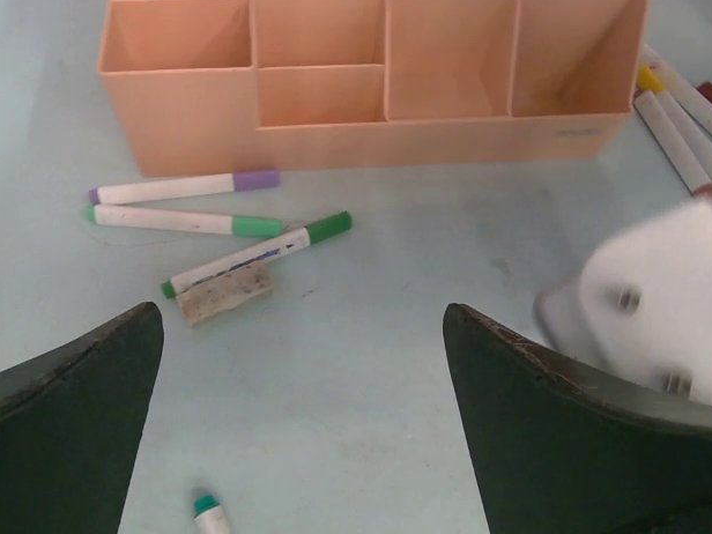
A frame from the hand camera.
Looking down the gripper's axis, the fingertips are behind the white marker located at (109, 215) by 0.14 m.
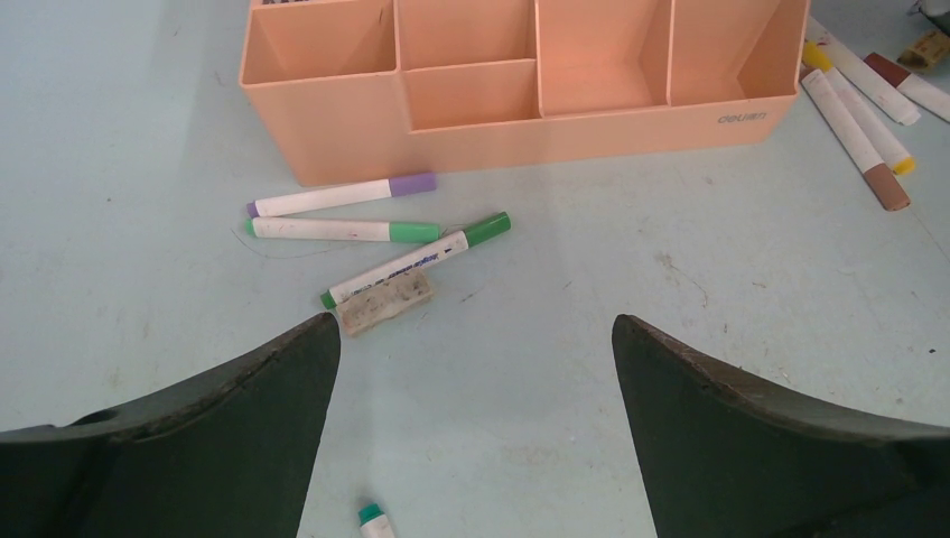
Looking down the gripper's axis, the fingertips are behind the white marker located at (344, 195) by 0.15 m.
